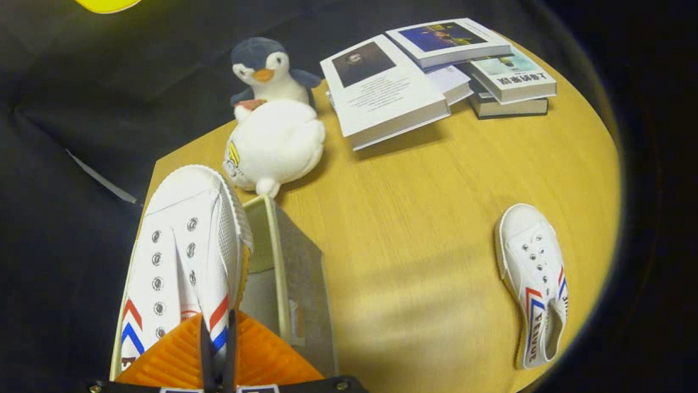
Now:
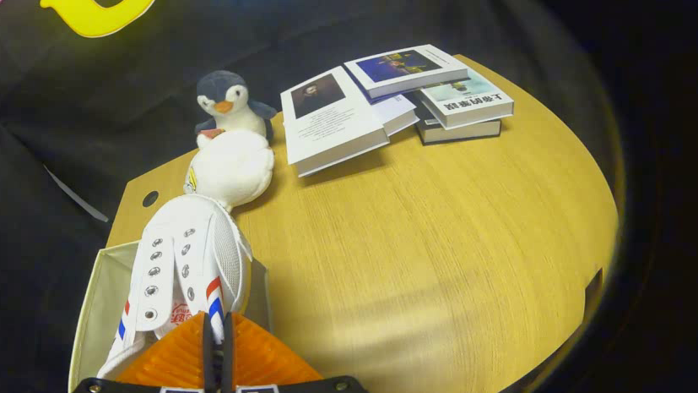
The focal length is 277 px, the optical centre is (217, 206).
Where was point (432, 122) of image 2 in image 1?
[486, 95]
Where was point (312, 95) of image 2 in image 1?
[357, 63]
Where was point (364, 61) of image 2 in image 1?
[406, 30]
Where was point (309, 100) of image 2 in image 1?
[354, 69]
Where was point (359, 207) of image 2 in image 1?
[420, 184]
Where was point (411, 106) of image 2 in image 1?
[465, 77]
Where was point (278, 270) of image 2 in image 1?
[334, 253]
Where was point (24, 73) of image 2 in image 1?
[36, 58]
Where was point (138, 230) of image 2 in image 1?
hidden
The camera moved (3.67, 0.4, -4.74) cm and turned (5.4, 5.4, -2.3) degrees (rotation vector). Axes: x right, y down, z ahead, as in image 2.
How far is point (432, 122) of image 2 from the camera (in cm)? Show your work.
In image 1: (486, 95)
Lens distortion: too large to triangulate
Depth by eye: about 35.3 cm
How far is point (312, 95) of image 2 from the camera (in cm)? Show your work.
In image 1: (357, 63)
Lens distortion: too large to triangulate
Depth by eye: about 51.8 cm
